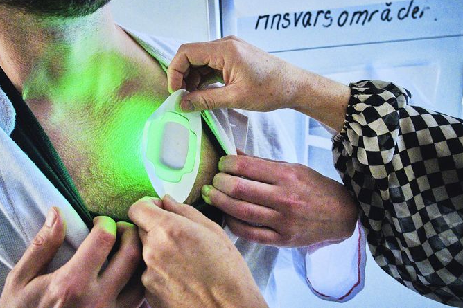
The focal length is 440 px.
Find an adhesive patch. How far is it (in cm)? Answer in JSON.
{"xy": [172, 149], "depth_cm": 48.3}
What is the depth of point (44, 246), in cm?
43.0
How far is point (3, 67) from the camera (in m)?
0.517
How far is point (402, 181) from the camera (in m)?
0.496
